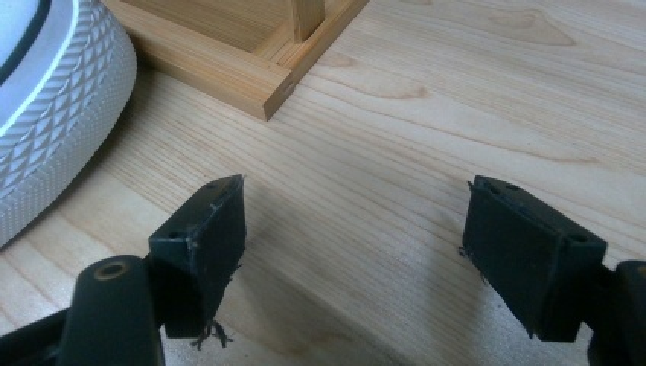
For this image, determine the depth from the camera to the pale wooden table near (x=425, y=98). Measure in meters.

0.133m

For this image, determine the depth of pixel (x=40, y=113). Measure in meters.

0.093m

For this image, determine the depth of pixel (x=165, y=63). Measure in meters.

0.135m

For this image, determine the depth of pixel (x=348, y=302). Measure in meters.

0.096m

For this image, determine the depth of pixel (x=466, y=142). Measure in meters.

0.123m

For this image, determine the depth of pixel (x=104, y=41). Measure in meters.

0.107m

